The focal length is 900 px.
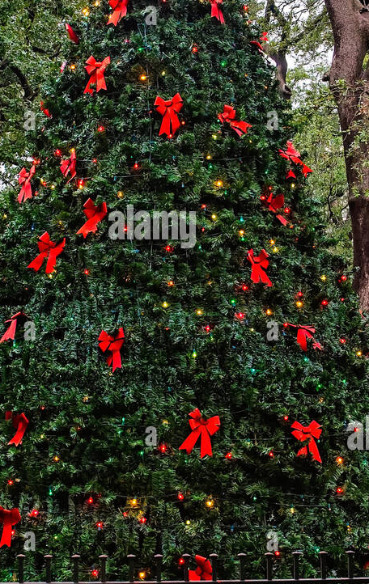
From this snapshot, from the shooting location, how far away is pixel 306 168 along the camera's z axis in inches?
304

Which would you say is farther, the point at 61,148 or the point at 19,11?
the point at 19,11

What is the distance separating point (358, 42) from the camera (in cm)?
1544

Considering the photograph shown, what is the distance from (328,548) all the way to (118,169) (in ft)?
10.4

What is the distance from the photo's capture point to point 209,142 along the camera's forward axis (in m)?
7.13

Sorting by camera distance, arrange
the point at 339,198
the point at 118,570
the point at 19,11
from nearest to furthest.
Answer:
the point at 118,570, the point at 19,11, the point at 339,198

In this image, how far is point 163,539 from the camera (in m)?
6.26

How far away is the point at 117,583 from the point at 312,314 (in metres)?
3.30

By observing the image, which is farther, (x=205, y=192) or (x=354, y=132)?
(x=354, y=132)

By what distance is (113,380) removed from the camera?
6.54 metres

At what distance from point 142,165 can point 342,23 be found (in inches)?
384

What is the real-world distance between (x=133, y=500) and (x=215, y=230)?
2.10m

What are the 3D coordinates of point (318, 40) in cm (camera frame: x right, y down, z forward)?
(312, -586, 2102)

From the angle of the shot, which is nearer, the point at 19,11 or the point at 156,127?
the point at 156,127

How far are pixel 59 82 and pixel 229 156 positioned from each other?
5.35ft

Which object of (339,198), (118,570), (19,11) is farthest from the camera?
(339,198)

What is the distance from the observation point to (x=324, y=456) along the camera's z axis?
682cm

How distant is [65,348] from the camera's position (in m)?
6.65

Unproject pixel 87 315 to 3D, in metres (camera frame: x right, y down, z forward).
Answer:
(-0.73, 0.18, 6.78)

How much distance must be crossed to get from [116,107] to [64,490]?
2955mm

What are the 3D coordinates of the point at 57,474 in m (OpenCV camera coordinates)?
(-0.92, 1.31, 6.53)

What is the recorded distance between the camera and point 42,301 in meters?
7.02

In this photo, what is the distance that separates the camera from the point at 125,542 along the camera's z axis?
631cm
